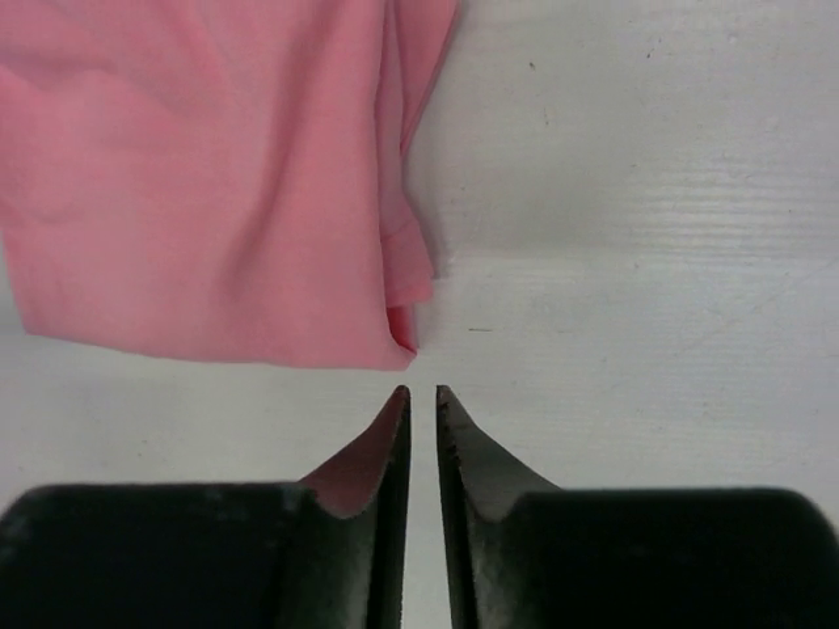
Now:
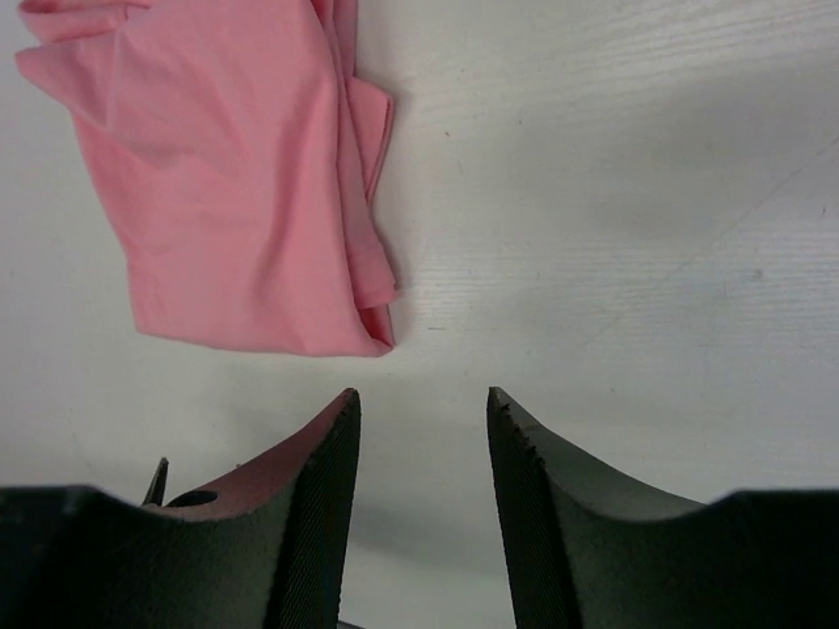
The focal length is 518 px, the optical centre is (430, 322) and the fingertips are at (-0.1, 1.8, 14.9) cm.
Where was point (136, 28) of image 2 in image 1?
out of view
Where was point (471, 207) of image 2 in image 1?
[554, 173]
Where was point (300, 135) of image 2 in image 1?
[317, 54]
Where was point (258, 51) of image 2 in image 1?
out of view
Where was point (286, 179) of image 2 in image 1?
[287, 121]
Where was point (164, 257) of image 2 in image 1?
[66, 228]
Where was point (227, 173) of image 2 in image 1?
[177, 106]
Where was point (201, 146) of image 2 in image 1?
[132, 60]
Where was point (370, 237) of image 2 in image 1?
[406, 211]
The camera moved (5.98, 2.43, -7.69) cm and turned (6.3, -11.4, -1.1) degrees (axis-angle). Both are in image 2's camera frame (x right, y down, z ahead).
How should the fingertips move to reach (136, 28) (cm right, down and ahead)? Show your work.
Same point in image 1: out of view, so can't triangulate
Estimated depth: about 25.6 cm
Right of the camera: about -14.7 cm
Down from the camera: about -14.8 cm
Offset = (right, down, depth) - fingertips = (-14.7, -14.8, 25.6) - (-0.1, 1.8, 14.9) = (-14.6, -16.6, 10.7) cm
If I closed now, would that point be between the fingertips? no
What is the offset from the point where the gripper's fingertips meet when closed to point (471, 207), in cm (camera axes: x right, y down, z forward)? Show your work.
Same point in image 1: (554, 173)
Lens distortion: small
With the camera's turn undone = (554, 173) rotated by (-6.3, 11.4, 1.1) degrees = (668, 228)
Disparity in x = 668 - 471 = 197 px
Pixels from centre = 668 - 430 = 238 px
Depth = (focal length * move right - pixels from centre * move ahead) / disparity = (518 * 5.98 - 238 * (-7.69)) / 197 = (3097.64 - (-1830.22)) / 197 = 4927.86 / 197 = 25.0 cm
Right of the camera = (x - centre x) * depth / focal length = (471 - 430) * 25.0 / 518 = 2.0 cm
Down from the camera = (y - centre y) * depth / focal length = (207 - 322) * 25.0 / 518 = -5.6 cm
Offset = (right, down, depth) - fingertips = (2.0, -5.6, 25.0) - (-0.1, 1.8, 14.9) = (2.1, -7.4, 10.1) cm
If I closed now, would that point be between the fingertips? no
